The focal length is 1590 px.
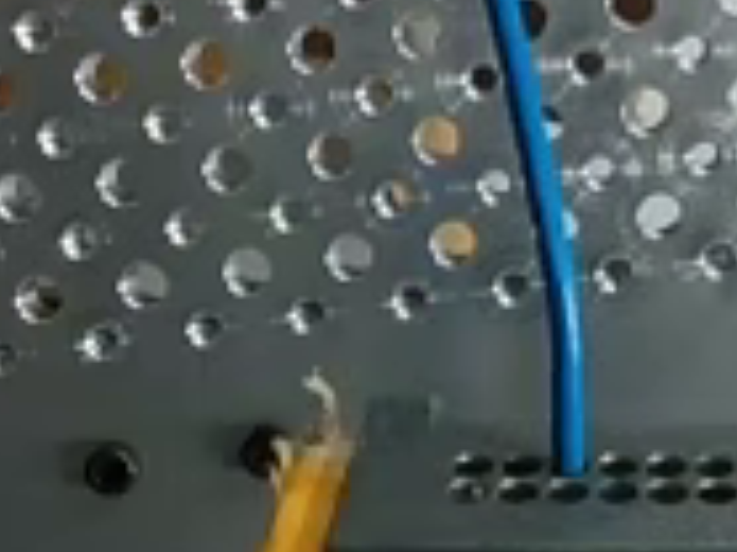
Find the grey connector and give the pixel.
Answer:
(617, 506)

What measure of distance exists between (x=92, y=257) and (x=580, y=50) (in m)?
0.101

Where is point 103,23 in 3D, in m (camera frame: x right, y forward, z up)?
(-0.048, 0.305, 0.046)

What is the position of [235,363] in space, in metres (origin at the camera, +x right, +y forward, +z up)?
(-0.025, 0.315, -0.017)

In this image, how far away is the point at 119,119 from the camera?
1.012 feet

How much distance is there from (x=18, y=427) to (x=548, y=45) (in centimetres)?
12.7

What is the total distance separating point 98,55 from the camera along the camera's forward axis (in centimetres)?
30.7

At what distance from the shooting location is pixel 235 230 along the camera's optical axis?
30.9 centimetres

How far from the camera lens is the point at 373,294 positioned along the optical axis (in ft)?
1.011

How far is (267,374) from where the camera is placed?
0.314 meters

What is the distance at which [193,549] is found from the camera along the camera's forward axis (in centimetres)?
32.3

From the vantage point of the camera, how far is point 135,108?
308 mm

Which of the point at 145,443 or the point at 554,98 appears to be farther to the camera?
the point at 145,443

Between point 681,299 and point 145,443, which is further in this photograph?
point 145,443

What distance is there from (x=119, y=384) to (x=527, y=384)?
7.9 cm

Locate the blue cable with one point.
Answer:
[506,7]

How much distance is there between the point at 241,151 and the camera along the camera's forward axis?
30.7 centimetres

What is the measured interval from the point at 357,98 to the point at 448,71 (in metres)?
0.018
